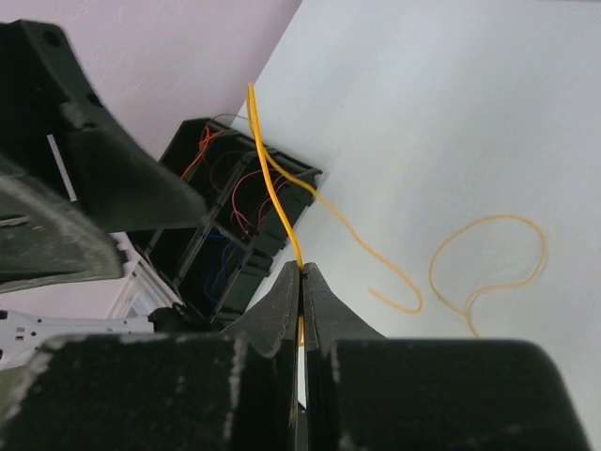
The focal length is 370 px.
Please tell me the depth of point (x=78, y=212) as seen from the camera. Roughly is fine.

12cm

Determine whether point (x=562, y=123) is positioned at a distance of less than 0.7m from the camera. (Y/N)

Y

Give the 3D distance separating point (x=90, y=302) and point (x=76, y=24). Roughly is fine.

57cm

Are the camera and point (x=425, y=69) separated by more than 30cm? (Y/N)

Y

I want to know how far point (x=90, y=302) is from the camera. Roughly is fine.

84cm

